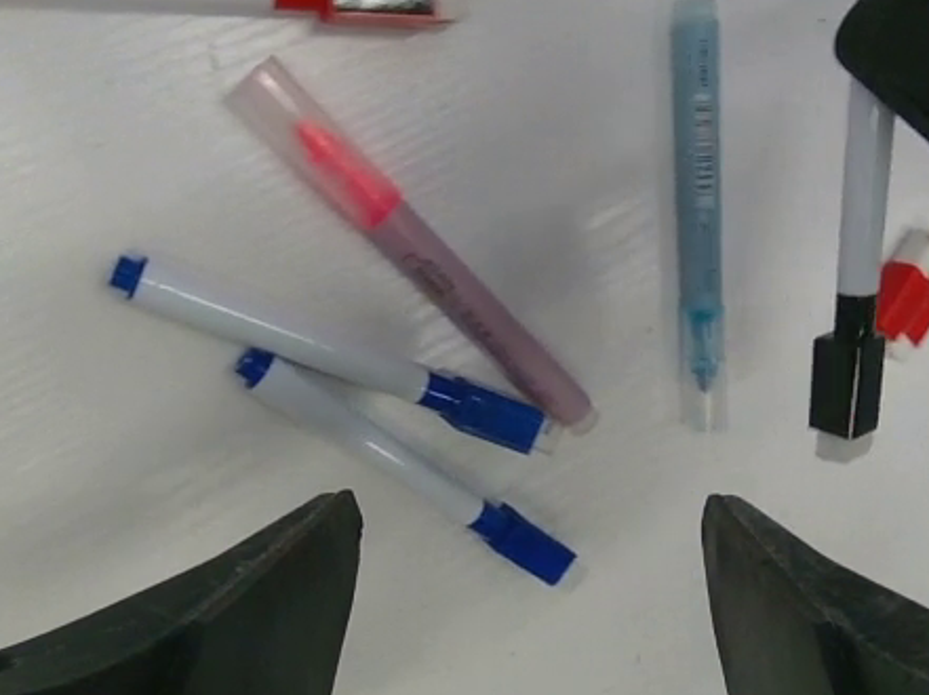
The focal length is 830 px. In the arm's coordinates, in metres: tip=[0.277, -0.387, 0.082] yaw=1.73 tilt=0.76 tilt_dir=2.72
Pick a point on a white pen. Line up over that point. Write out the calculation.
White pen: at (295, 394)
Going straight down, the gripper lands at: (412, 417)
Offset right in the image ≈ -0.029 m
Offset up in the image ≈ 0.011 m
Image right, in the arm's axes = (cos(yaw), sin(yaw)) = (cos(1.73), sin(1.73)) = (-0.159, 0.987)
Image up, in the arm's axes = (-sin(yaw), cos(yaw)) = (-0.987, -0.159)
Move = offset right × image right + offset up × image up = -0.029 × (-0.159, 0.987) + 0.011 × (-0.987, -0.159) = (-0.006, -0.030) m
Goal = tip + move = (0.277, -0.387) + (-0.006, -0.030) = (0.271, -0.417) m
Distance to move = √((-0.006)² + (-0.030)²) = 0.031 m
Lined up before the move (within 0.02 m)? 0.031 ≥ 0.02, so no
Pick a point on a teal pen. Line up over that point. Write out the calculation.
Teal pen: at (694, 15)
Going straight down, the gripper lands at: (412, 417)
Offset right in the image ≈ 0.079 m
Offset up in the image ≈ 0.098 m
Image right, in the arm's axes = (cos(yaw), sin(yaw)) = (cos(1.73), sin(1.73)) = (-0.159, 0.987)
Image up, in the arm's axes = (-sin(yaw), cos(yaw)) = (-0.987, -0.159)
Move = offset right × image right + offset up × image up = 0.079 × (-0.159, 0.987) + 0.098 × (-0.987, -0.159) = (-0.109, 0.062) m
Goal = tip + move = (0.277, -0.387) + (-0.109, 0.062) = (0.168, -0.325) m
Distance to move = √((-0.109)² + 0.062²) = 0.125 m
Lined up before the move (within 0.02 m)? 0.125 ≥ 0.02, so no
